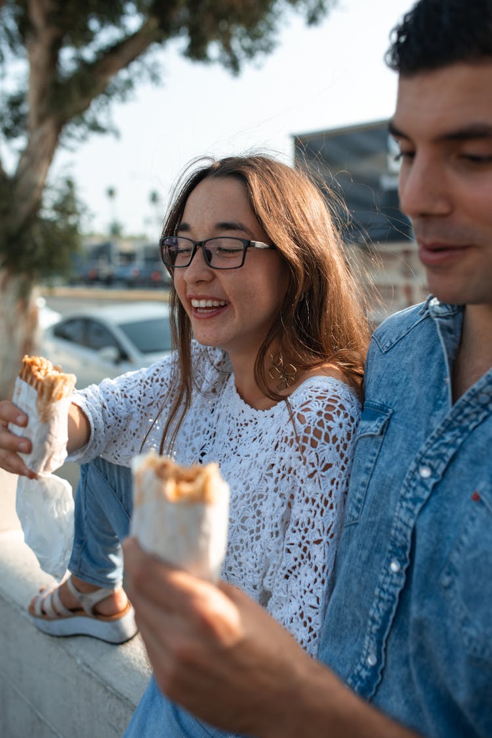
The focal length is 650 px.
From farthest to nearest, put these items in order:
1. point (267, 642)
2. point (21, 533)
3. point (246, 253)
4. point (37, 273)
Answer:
point (37, 273) > point (21, 533) > point (246, 253) > point (267, 642)

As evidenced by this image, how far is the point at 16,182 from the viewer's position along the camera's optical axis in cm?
873

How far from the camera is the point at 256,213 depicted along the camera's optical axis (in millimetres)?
2020

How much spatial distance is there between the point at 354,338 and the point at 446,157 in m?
1.10

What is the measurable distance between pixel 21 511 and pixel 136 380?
2.10 feet

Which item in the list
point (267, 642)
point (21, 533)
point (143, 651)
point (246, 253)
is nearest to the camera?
point (267, 642)

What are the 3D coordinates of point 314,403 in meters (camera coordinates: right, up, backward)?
(0.18, -0.09, -1.73)

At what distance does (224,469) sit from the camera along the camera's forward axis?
1.98 m

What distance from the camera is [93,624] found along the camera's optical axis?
2475mm

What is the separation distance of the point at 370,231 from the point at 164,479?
1939 millimetres

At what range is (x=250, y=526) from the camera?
175 cm

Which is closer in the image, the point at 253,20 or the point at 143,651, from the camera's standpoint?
the point at 143,651

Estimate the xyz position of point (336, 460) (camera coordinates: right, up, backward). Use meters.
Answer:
(0.23, -0.23, -1.63)

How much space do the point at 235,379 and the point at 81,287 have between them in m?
43.7

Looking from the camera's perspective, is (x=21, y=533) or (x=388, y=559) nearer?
(x=388, y=559)

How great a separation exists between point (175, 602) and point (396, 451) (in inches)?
25.1

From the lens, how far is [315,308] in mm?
2141

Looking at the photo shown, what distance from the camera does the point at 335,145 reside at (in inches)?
377

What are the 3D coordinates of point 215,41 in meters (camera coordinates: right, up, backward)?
(-0.45, 4.80, -9.52)

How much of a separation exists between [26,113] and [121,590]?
27.1 ft

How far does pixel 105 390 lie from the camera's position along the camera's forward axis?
2.46 meters

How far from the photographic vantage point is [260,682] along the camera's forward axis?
2.92 feet

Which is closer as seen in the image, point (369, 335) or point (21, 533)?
point (369, 335)
